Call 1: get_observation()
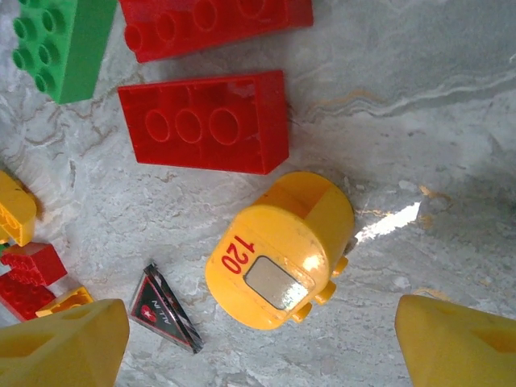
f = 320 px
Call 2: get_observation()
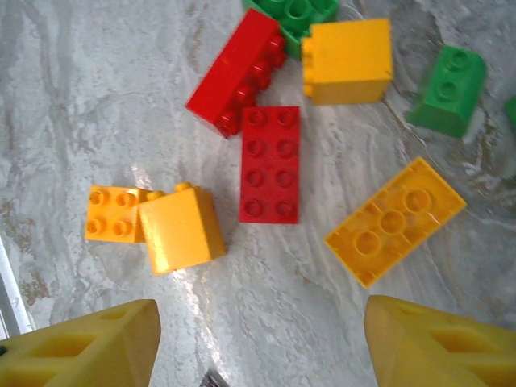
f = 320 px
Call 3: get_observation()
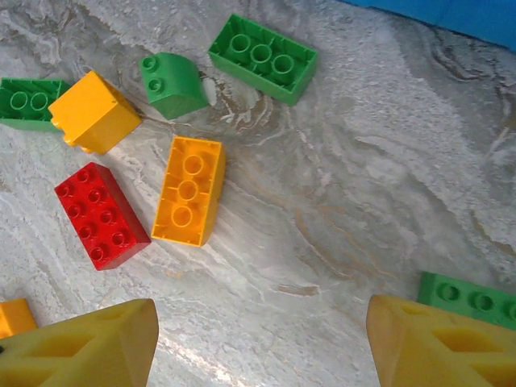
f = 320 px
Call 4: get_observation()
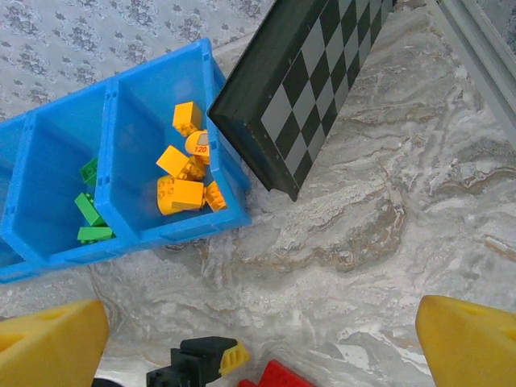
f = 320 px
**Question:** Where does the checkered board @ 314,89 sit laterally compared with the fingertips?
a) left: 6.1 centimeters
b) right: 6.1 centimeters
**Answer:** b)

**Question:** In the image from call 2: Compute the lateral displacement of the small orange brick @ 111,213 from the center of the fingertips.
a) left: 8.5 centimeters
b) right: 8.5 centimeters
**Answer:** a)

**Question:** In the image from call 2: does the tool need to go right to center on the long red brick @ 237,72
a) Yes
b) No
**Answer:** b)

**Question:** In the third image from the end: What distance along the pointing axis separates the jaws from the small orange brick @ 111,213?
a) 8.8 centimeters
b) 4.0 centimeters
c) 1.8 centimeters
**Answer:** a)

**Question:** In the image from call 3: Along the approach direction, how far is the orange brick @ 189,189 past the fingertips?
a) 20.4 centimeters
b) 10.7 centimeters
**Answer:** b)

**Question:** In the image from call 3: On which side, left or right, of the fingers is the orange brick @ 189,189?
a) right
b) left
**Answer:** b)

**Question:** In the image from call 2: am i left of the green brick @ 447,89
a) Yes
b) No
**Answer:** a)

